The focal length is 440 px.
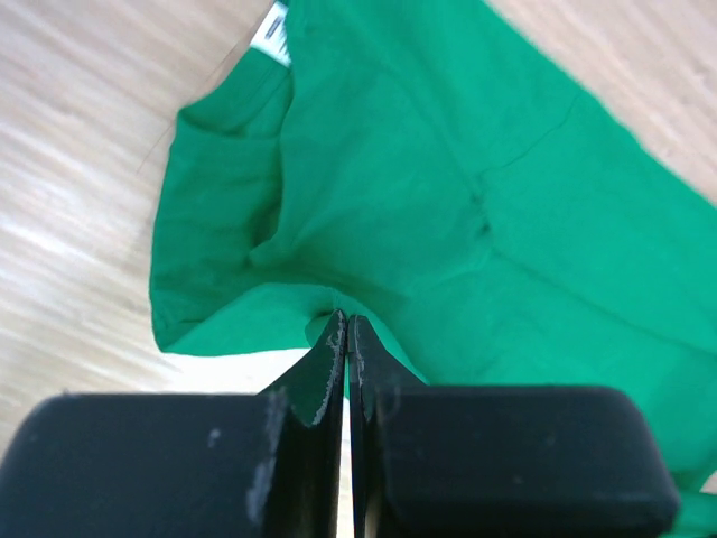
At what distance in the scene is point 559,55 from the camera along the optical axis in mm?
322

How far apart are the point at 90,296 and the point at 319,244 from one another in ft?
0.504

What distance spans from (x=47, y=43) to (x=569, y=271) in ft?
1.285

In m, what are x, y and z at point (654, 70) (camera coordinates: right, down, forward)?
(0.233, -0.159, 0.343)

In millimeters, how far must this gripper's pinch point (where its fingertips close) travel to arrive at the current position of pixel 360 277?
172

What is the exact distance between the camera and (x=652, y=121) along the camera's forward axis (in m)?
0.352

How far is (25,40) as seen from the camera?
247mm

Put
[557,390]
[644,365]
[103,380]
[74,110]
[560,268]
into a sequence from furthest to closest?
[644,365] → [560,268] → [103,380] → [74,110] → [557,390]

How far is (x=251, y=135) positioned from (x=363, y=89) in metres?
0.080

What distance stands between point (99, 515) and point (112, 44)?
30.2 cm

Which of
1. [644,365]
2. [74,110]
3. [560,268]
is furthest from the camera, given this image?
[644,365]

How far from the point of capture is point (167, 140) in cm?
27.5

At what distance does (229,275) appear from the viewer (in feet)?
0.974

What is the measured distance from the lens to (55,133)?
26.0cm

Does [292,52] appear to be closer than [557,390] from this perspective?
No

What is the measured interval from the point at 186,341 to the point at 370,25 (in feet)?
0.787

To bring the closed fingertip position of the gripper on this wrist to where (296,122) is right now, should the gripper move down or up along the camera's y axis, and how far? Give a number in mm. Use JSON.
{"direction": "up", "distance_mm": 115}

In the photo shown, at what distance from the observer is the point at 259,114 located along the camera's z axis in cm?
28.0

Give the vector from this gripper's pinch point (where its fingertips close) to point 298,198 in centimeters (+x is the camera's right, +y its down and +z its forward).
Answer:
(-3.7, -6.7, 14.5)

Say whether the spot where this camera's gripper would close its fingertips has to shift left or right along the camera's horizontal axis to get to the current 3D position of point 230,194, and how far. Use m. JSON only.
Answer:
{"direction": "left", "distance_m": 0.081}

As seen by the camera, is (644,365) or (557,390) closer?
(557,390)

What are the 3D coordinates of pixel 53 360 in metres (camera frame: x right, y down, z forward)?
(-0.203, 0.059, 0.288)

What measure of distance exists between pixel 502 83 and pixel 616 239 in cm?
16.5

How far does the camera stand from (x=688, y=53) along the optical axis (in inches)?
13.64

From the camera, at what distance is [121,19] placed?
10.03 inches

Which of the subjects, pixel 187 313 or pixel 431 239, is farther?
pixel 431 239

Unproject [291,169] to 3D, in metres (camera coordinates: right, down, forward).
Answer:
(-0.045, -0.067, 0.290)
